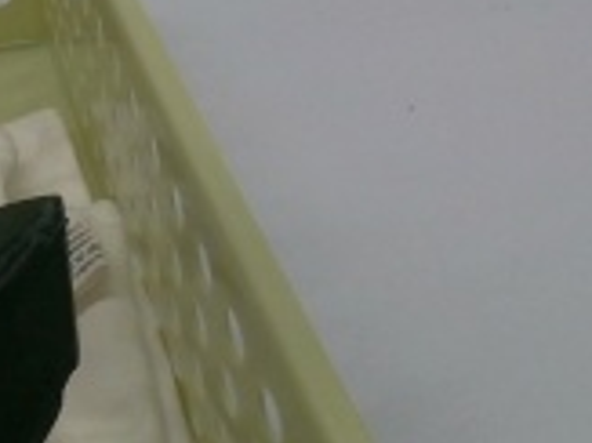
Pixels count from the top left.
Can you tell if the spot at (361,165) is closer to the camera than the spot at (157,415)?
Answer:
Nope
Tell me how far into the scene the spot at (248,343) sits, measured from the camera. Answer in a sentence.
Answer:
From the lens, the spot at (248,343) is about 4.7in away.
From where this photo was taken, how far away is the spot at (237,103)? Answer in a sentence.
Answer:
From the viewpoint of this photo, the spot at (237,103) is 10.8in away.
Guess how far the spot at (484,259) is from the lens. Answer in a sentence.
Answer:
From the lens, the spot at (484,259) is about 9.1in away.
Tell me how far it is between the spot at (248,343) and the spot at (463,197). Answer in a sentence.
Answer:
As the crow flies, the spot at (248,343) to the spot at (463,197) is 5.6in.
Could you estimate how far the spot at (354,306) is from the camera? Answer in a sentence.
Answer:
In this image, the depth of the spot at (354,306) is roughly 8.5in.
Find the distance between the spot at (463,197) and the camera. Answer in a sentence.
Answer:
Measured from the camera, the spot at (463,197) is 9.7in away.
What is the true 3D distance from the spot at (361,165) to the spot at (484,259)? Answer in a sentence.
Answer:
As the crow flies, the spot at (361,165) to the spot at (484,259) is 2.0in.
